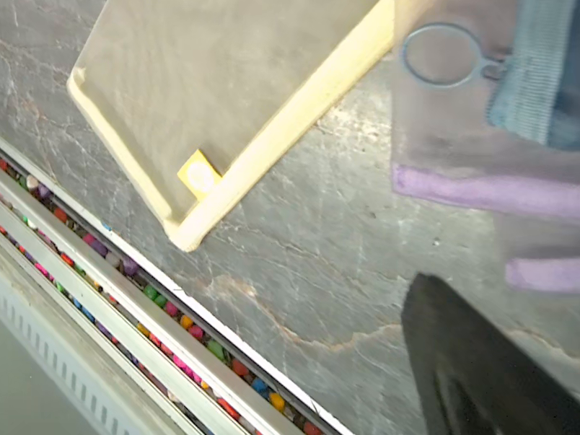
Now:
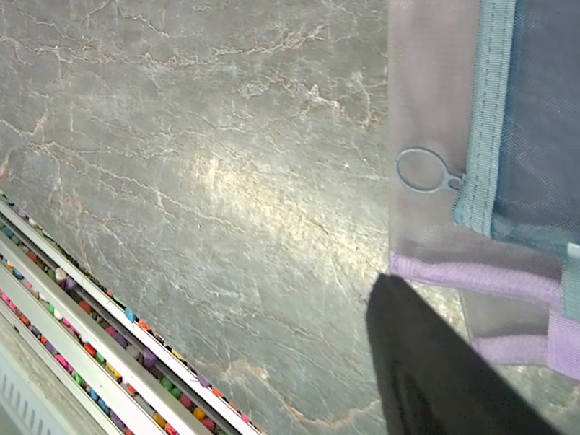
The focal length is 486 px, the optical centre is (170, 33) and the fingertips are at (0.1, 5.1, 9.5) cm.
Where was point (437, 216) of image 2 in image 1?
[463, 115]
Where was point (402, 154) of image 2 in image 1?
[413, 34]
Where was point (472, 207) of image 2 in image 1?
[521, 103]
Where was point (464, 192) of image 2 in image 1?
[507, 83]
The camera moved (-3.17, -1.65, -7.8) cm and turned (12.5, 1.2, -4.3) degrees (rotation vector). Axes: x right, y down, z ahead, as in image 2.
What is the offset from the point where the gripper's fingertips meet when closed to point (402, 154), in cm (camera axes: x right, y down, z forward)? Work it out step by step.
In image 1: (413, 34)
Lens distortion: small
Without the rotation = (413, 34) rotated by (-12.5, -1.2, 4.3) degrees = (402, 160)
Parallax in y = 160 - 154 = 6 px, too small to triangulate
Depth by eye ≈ 23.9 cm
Right of the camera ≈ 11.4 cm
Down from the camera ≈ 5.5 cm
From the fingertips = (right, down, depth) - fingertips = (11.4, 5.5, 23.9) - (0.1, 5.1, 9.5) = (11.3, 0.4, 14.4) cm
Between the fingers? no
